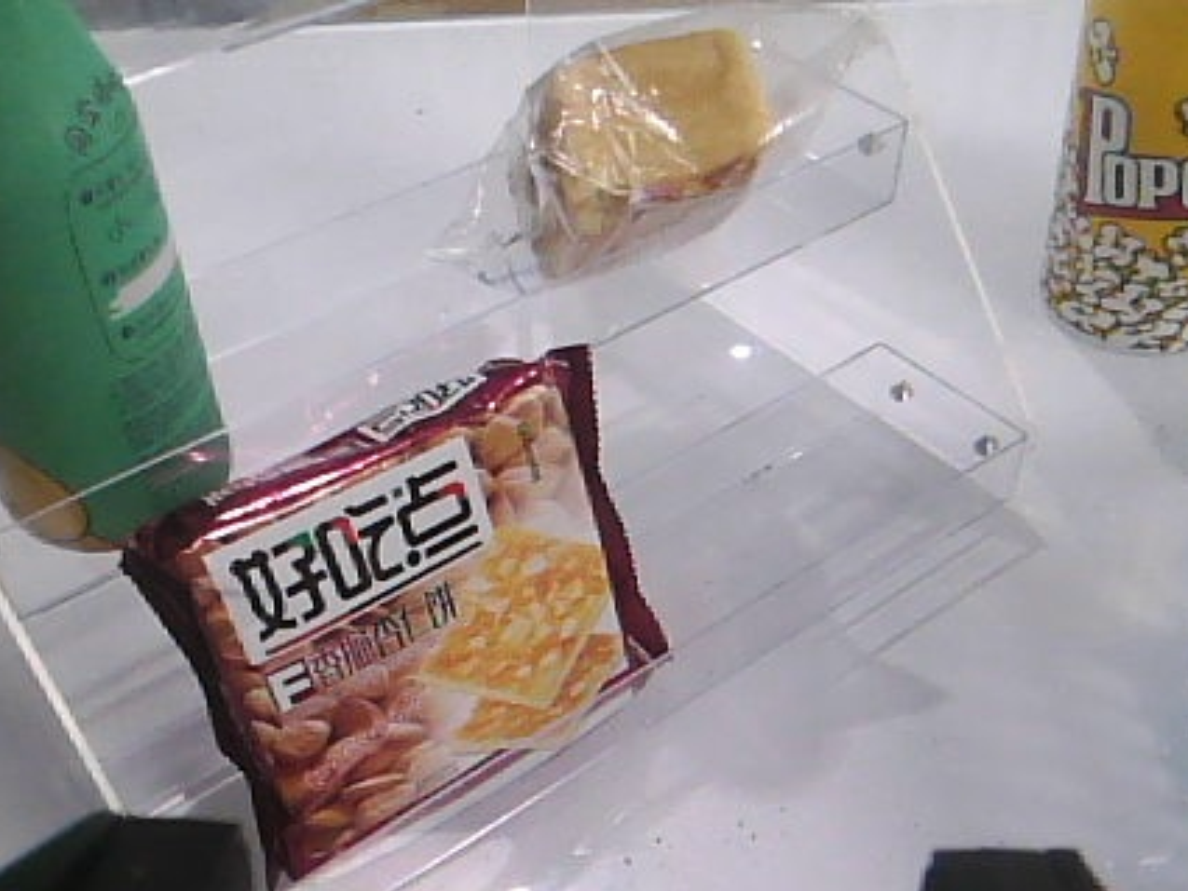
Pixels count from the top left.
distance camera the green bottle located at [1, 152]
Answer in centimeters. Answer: approx. 30.3 centimeters
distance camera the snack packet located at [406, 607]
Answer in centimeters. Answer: approx. 38.4 centimeters
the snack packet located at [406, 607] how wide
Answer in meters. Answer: approx. 0.133 meters
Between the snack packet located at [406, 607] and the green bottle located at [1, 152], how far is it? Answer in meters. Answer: approx. 0.150 meters
